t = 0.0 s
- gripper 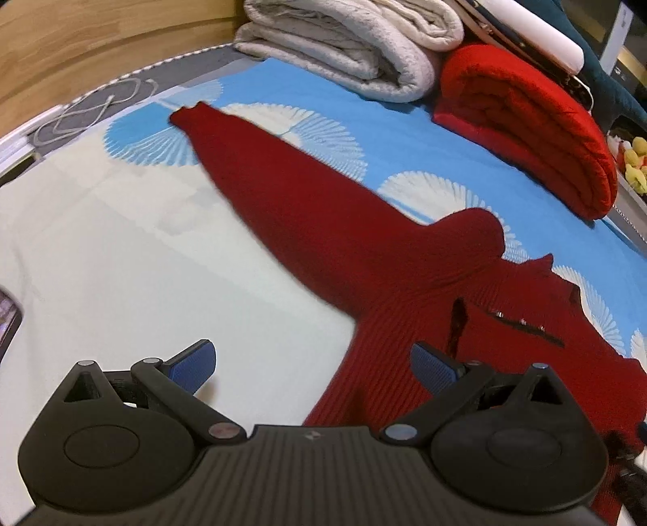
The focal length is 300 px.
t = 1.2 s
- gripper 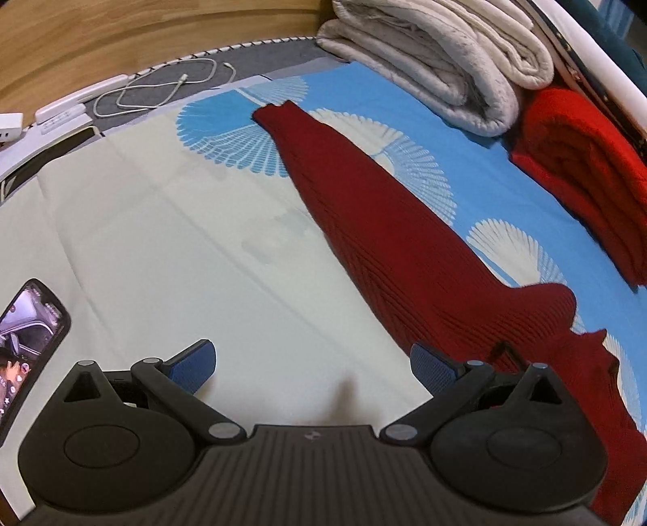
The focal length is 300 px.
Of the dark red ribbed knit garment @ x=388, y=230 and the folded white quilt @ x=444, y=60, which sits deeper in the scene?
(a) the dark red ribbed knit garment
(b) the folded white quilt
b
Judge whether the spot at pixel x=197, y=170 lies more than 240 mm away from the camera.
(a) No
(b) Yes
b
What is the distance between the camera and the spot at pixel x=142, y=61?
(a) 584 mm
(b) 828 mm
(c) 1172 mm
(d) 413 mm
d
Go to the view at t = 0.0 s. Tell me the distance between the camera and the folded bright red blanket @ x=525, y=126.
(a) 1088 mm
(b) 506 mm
b
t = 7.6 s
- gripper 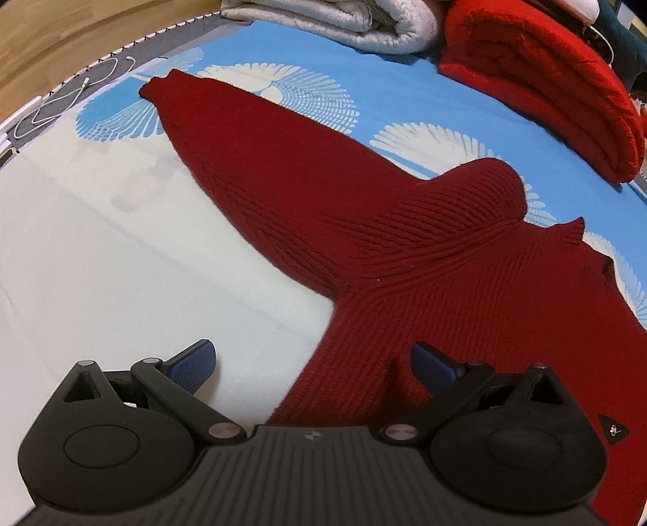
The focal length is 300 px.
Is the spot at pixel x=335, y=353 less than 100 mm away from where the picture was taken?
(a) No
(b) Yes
a
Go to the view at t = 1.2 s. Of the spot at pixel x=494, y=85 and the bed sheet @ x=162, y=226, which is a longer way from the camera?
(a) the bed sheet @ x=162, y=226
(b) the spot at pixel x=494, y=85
b
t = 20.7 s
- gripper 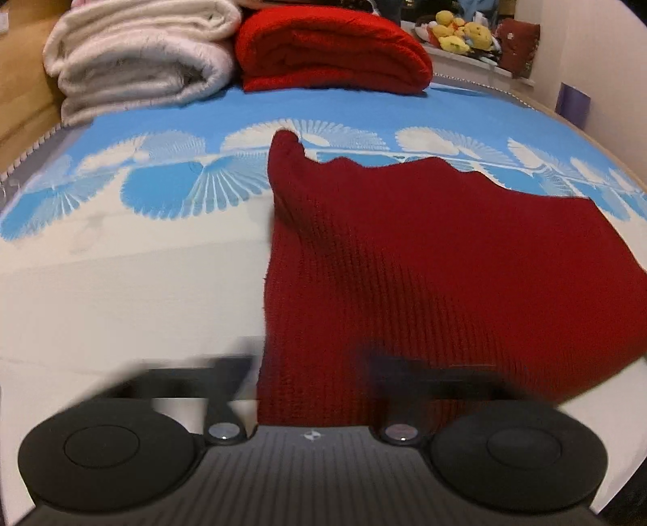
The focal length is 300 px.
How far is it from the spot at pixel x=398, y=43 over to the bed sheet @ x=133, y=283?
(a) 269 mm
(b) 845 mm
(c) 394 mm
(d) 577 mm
b
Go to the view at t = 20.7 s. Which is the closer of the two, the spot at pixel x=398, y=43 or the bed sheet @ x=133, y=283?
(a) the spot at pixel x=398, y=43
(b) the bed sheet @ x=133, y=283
b
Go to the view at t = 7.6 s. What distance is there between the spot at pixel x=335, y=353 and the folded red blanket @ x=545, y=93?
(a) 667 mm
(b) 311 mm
a
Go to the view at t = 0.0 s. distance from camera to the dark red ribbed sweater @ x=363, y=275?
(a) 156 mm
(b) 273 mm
b
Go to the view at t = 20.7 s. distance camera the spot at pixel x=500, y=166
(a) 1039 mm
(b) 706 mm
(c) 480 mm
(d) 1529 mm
c
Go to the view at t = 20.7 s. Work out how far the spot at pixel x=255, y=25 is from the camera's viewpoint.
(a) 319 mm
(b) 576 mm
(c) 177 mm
b
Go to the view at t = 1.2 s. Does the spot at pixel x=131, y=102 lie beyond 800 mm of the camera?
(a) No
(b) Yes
a
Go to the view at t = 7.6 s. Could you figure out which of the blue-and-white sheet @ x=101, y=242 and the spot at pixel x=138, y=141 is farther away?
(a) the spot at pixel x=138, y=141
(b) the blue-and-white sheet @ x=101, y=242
a
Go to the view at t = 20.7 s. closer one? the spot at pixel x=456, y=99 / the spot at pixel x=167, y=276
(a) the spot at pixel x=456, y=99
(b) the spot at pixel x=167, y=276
b
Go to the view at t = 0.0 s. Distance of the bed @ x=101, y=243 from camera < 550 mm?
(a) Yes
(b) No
a
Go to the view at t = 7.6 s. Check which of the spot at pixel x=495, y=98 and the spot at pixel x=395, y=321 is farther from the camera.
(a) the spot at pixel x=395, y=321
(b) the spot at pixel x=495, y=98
b
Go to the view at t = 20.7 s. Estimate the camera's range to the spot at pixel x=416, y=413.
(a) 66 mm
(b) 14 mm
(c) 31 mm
a
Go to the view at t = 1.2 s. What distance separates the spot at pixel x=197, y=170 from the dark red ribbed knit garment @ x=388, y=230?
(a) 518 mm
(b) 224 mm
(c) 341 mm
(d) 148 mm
b
